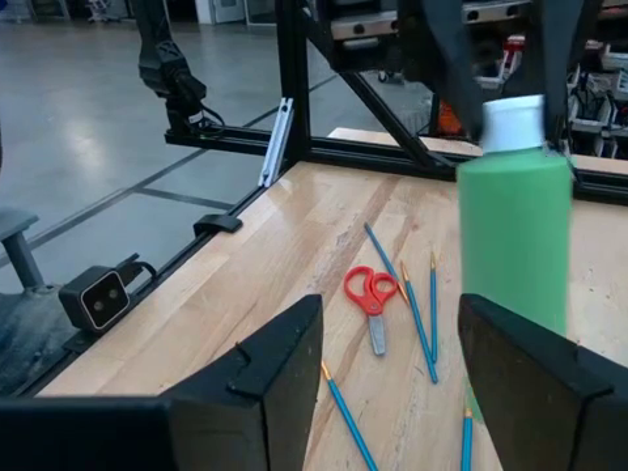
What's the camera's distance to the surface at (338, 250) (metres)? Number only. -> 0.514
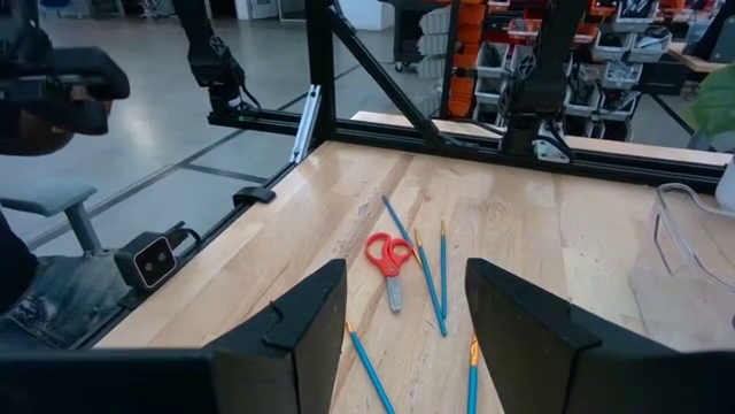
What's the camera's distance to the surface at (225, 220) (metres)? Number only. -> 0.514
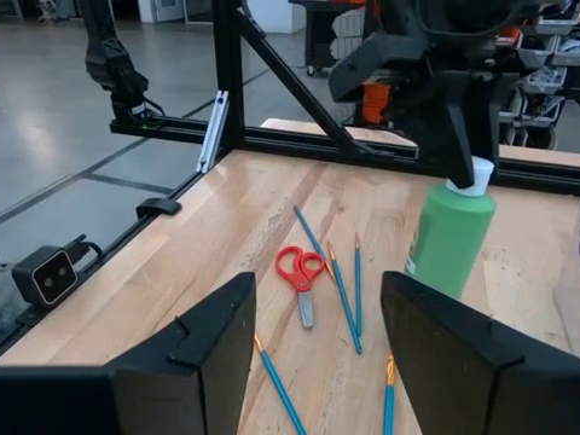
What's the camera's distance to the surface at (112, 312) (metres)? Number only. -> 0.389
